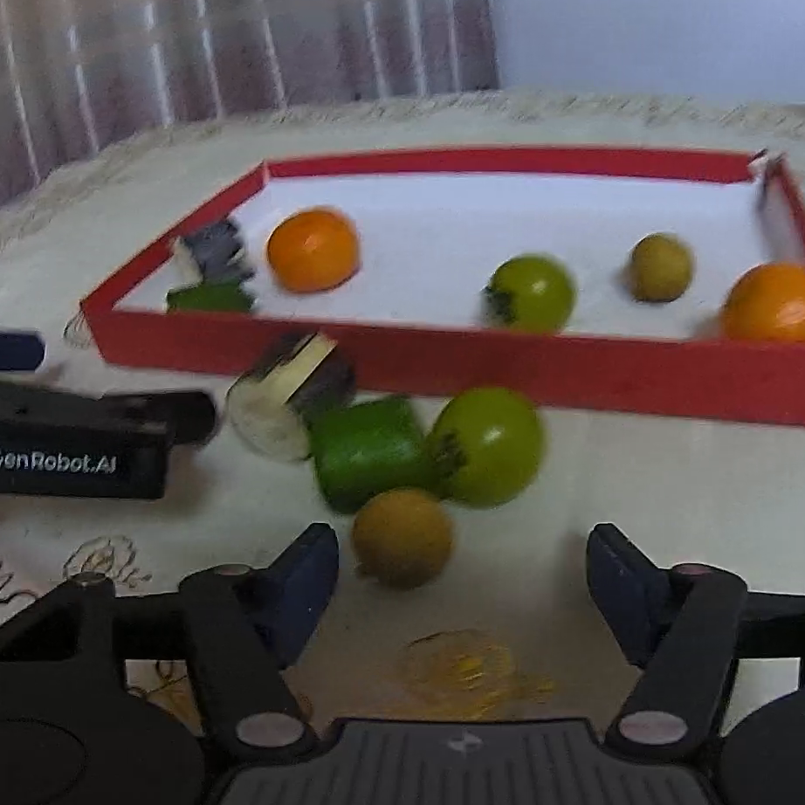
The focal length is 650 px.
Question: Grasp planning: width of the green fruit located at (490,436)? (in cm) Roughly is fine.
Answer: 3 centimetres

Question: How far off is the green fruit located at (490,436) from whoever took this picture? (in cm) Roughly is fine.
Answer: 18 centimetres

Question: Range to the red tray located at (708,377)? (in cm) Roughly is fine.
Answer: 20 centimetres

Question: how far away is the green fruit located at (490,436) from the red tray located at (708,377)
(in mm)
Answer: 75 millimetres

